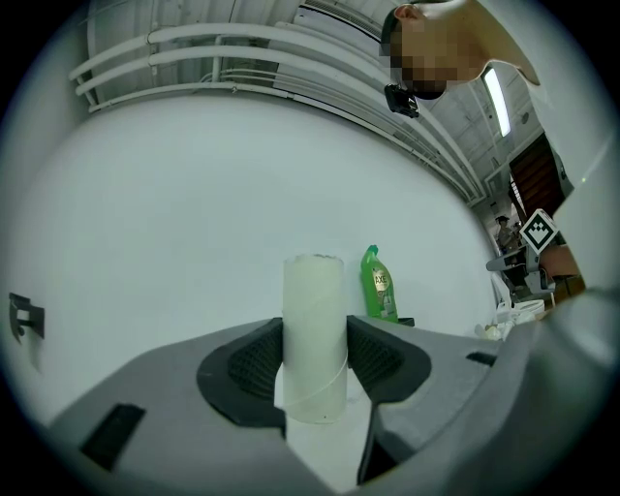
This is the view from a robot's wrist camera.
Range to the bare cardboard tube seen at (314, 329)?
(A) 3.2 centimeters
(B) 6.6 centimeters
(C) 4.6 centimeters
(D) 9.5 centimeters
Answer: (D)
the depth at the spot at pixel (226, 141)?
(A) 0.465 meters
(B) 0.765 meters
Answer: (A)
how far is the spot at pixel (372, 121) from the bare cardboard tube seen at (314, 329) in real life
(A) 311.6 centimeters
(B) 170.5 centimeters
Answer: (B)
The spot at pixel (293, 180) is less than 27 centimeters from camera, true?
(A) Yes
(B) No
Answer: (B)
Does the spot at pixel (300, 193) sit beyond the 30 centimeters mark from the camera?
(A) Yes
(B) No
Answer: (A)
